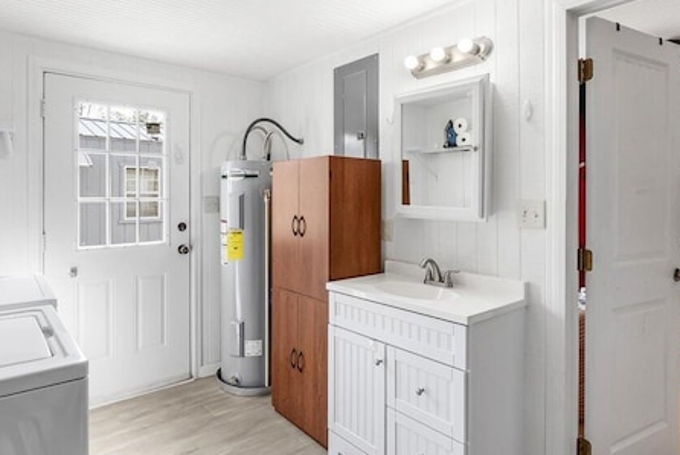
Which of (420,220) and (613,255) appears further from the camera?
(420,220)

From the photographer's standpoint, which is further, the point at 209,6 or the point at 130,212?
the point at 130,212

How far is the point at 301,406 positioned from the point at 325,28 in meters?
2.23

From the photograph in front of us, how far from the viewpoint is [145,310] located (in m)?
3.02

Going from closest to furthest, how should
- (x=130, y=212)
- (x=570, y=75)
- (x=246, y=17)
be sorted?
1. (x=570, y=75)
2. (x=246, y=17)
3. (x=130, y=212)

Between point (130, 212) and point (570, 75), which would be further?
point (130, 212)

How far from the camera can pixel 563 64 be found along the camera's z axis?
1.90 m

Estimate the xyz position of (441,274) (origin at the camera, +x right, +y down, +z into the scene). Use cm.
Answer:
(52, 23, 238)

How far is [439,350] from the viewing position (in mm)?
1868

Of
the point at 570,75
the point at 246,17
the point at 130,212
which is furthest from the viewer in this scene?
the point at 130,212

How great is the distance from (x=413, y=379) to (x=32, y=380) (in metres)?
1.43

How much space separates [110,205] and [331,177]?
5.14ft

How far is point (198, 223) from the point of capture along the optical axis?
324cm

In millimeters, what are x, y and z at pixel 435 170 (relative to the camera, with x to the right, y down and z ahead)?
(508, -318, 2443)

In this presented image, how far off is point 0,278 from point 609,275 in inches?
120

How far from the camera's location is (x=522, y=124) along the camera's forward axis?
2.06 m

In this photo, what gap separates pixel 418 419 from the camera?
196 centimetres

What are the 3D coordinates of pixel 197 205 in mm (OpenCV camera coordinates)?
(-1084, -171, 3226)

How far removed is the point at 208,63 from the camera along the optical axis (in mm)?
3067

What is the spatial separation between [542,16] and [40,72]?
278 cm

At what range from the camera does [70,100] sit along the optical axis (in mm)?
2629

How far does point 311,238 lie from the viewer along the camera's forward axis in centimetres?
250

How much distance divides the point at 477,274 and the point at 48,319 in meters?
1.88
